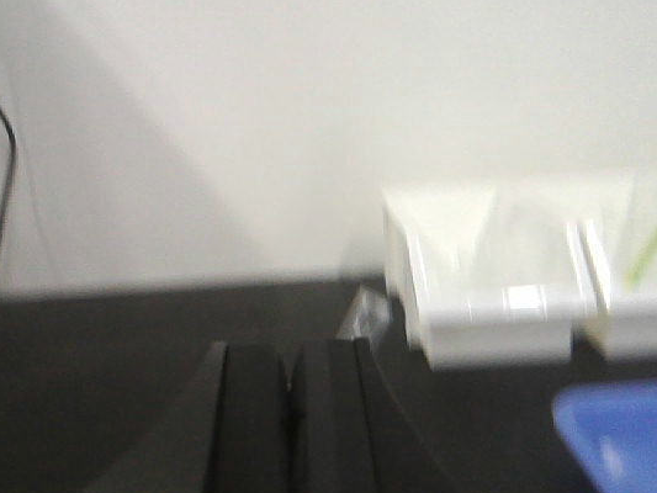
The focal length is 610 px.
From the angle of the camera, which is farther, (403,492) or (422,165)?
(422,165)

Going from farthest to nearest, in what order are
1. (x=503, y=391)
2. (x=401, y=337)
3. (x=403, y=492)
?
(x=401, y=337), (x=503, y=391), (x=403, y=492)

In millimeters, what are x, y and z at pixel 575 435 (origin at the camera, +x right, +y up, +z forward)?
(160, -123, 414)

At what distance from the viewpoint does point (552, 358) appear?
581 mm

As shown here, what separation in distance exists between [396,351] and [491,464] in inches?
7.10

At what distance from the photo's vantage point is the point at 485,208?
0.75 metres

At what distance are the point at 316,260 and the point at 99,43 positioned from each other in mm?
391

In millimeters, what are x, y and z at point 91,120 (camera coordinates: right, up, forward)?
(-301, 161, 760)

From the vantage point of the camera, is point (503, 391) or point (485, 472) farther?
point (503, 391)

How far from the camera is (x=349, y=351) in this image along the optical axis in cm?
10.9

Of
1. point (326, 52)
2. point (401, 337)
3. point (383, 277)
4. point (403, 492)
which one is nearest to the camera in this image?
point (403, 492)

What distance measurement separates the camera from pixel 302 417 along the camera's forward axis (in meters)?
0.09

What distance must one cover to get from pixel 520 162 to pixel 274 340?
404mm

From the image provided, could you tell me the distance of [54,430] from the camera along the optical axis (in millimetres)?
494

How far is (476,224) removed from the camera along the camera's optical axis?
29.71 inches

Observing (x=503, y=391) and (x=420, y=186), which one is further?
(x=420, y=186)

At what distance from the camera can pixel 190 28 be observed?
0.74m

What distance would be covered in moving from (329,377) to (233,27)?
0.71 metres

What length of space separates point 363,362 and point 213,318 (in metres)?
0.62

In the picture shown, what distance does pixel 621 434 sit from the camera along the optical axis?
0.45m

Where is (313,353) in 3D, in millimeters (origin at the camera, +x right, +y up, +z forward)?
(-2, -19, 107)

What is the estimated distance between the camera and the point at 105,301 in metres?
0.77

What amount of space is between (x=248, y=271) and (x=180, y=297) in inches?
3.97
